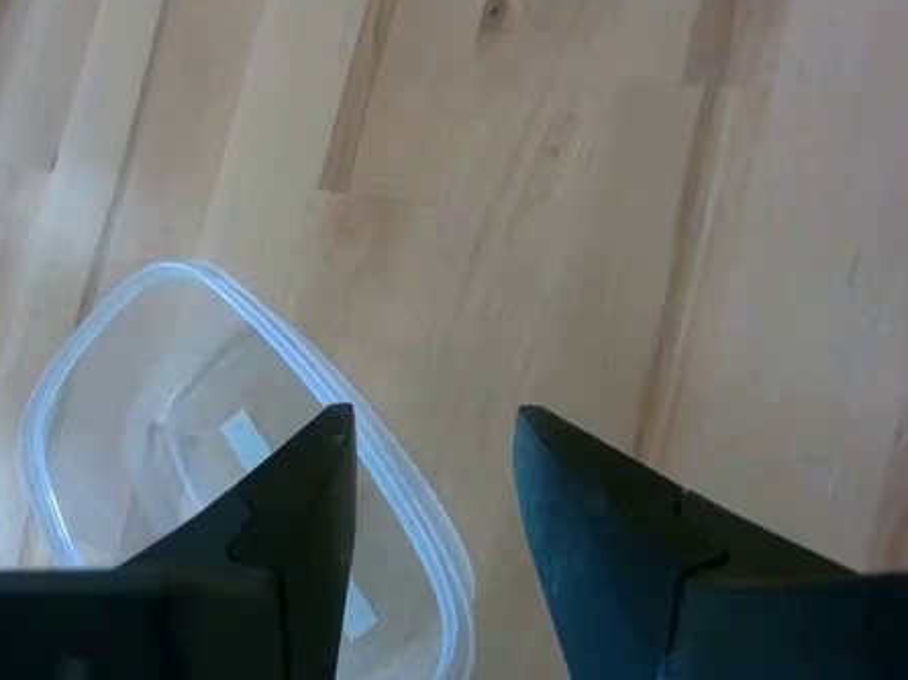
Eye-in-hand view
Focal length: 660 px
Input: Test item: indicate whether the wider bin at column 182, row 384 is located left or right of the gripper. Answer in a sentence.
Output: The wider bin at column 182, row 384 is positioned to the gripper's left.
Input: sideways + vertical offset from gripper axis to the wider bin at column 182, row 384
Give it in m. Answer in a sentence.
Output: The in-plane displacement from the gripper axis to the wider bin at column 182, row 384 amounts to 0.080 m left and 0.047 m down.
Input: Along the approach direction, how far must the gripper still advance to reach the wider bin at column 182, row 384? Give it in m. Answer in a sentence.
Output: The fingertips would draw even with the wider bin at column 182, row 384 after a forward move of 0.117 m.
